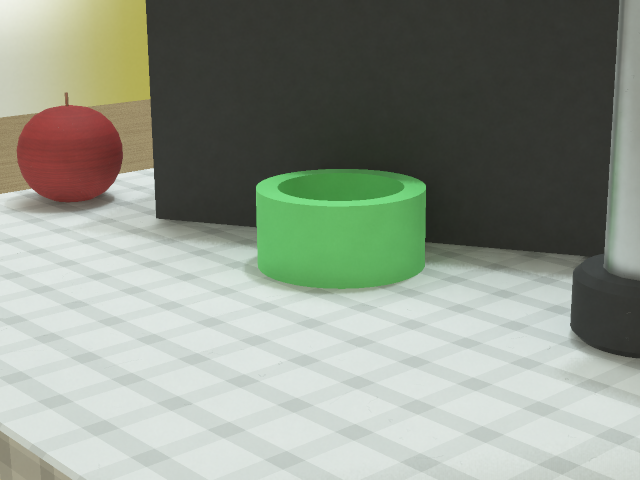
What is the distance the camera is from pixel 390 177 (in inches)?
27.67

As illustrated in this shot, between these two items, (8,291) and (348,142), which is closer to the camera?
(8,291)

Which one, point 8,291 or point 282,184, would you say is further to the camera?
point 282,184

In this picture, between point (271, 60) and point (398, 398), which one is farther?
point (271, 60)

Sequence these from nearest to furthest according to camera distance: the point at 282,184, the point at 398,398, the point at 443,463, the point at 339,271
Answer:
the point at 443,463, the point at 398,398, the point at 339,271, the point at 282,184

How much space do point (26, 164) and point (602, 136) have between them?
409mm

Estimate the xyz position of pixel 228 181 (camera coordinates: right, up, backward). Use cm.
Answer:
(-6.2, 3.9, -76.7)

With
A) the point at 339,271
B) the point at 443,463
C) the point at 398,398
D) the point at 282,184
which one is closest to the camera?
the point at 443,463

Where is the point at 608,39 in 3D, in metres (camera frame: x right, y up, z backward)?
(0.167, 0.116, -0.658)

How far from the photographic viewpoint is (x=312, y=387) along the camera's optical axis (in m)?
0.506

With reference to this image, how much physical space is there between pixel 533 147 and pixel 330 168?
133 millimetres

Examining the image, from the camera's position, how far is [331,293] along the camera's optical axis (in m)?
0.636

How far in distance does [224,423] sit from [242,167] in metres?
0.316

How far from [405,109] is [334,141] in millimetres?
53

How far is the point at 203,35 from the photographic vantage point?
0.747 metres

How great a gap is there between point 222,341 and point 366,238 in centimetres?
11.7

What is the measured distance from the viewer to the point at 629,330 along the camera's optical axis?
0.531 m

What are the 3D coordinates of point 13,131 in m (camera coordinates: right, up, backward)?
(-1.361, 0.482, -5.050)

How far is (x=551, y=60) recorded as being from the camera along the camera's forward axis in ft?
2.205

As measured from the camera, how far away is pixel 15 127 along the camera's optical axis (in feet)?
16.903

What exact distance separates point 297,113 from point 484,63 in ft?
0.417

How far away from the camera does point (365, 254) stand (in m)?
0.640

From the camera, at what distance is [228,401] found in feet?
1.614
